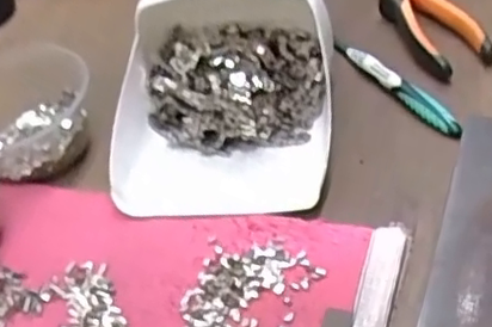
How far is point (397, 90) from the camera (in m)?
0.570
